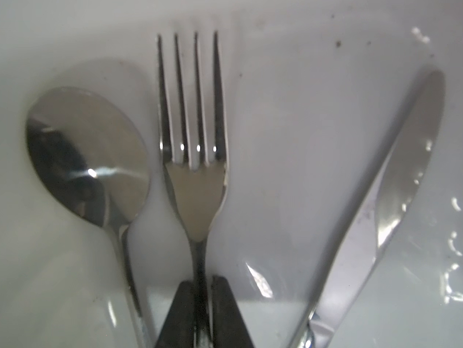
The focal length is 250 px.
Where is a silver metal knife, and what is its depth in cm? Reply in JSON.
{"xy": [381, 210], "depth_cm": 8.5}
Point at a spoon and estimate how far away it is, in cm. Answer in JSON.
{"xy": [87, 151], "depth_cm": 7.9}
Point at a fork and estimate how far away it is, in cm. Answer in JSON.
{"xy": [194, 175], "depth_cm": 8.1}
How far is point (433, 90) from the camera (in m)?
0.077
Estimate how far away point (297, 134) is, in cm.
8.2
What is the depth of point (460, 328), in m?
0.093
